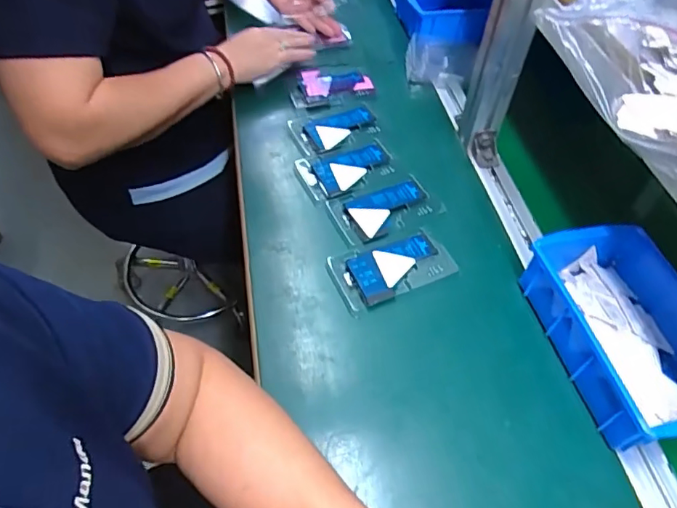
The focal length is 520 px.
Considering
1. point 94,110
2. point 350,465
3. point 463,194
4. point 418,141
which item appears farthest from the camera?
point 418,141

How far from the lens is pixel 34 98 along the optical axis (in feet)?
1.758

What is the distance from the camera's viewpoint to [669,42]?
38.4cm

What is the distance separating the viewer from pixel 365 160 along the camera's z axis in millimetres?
655

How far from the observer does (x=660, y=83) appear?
0.379m

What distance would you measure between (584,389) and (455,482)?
5.70 inches

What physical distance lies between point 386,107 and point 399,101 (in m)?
0.027

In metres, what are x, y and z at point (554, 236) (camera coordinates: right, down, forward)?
(0.218, -0.018, 0.512)

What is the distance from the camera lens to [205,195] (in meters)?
0.808

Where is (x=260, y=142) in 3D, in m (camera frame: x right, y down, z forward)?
(-0.103, -0.151, 0.693)

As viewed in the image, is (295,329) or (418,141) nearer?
(295,329)

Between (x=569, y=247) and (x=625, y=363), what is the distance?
12.2 centimetres

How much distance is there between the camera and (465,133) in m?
0.670

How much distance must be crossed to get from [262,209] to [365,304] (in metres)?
0.177

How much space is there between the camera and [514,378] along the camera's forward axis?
489 millimetres

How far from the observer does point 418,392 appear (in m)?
0.476

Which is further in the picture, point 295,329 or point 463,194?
point 463,194

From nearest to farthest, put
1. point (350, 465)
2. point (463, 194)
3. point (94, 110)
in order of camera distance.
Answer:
point (350, 465), point (94, 110), point (463, 194)

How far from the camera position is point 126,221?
83.2 centimetres

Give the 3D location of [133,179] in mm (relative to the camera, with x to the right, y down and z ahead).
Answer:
(-303, -113, 781)

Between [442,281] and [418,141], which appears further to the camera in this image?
[418,141]

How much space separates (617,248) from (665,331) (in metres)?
0.095

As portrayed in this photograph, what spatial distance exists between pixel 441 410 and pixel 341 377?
0.095 metres
